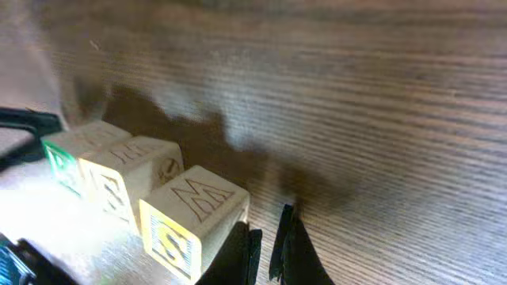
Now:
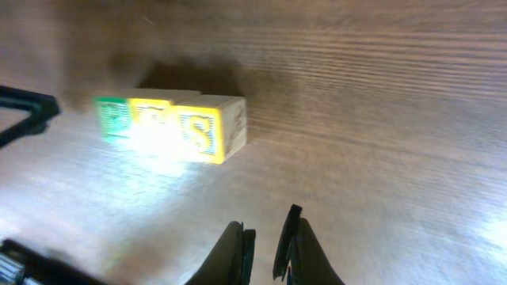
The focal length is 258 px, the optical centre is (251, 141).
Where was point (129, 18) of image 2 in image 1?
[86, 43]
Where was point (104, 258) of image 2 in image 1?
[96, 280]
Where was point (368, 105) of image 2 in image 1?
[371, 194]
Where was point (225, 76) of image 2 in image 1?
[186, 123]
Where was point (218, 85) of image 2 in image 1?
[180, 132]
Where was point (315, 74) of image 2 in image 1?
[295, 138]
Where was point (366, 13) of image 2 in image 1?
[370, 58]
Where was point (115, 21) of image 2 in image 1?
[74, 45]
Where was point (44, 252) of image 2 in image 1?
[49, 258]
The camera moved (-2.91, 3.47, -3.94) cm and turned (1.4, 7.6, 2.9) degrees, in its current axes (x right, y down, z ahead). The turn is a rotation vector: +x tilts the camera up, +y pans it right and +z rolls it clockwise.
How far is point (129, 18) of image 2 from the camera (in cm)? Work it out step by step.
In image 1: (86, 43)
Lens distortion: small
With the camera's turn undone = (86, 43) rotated by (-1.4, -7.6, -2.9) degrees = (30, 51)
Parallax in x = 30 - 129 = -99 px
Pixels from centre = 30 - 251 = -221 px
Depth = (focal length * move right - pixels from centre * move ahead) / parallax = (258 * (-2.91) - (-221) * (-3.94)) / (-99) = (-750.78 - 870.74) / (-99) = -1621.52 / (-99) = 16.4 cm
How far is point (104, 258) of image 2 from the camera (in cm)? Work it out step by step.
In image 1: (96, 280)
Lens distortion: small
With the camera's turn undone = (96, 280) rotated by (-1.4, -7.6, -2.9) degrees = (51, 312)
Parallax in y = 312 - 258 = 54 px
Pixels from centre = 312 - 141 = 171 px
Depth = (focal length * move down - pixels from centre * move ahead) / parallax = (258 * 3.47 - 171 * (-3.94)) / 54 = (895.26 - (-673.74)) / 54 = 1569 / 54 = 29.1 cm
